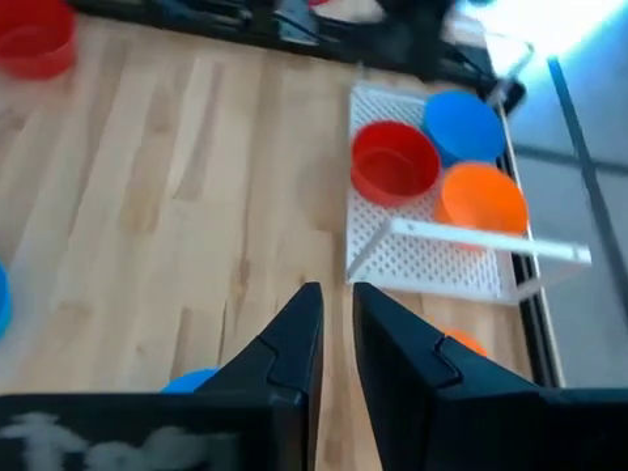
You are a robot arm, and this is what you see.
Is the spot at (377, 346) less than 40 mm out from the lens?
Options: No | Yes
No
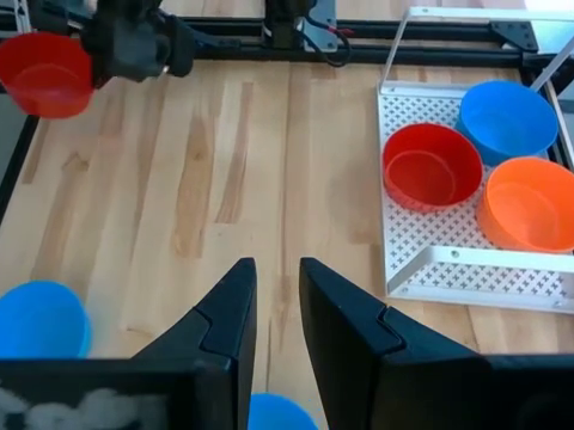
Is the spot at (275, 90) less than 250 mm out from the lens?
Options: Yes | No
No
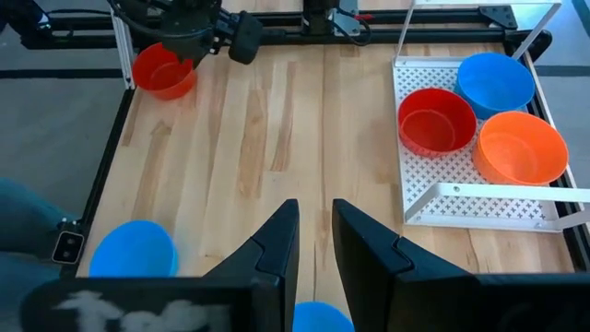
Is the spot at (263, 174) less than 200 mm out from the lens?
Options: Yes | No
No
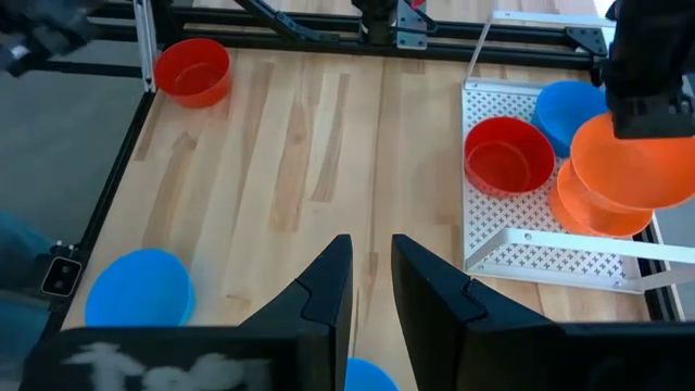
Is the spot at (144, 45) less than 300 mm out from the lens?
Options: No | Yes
No
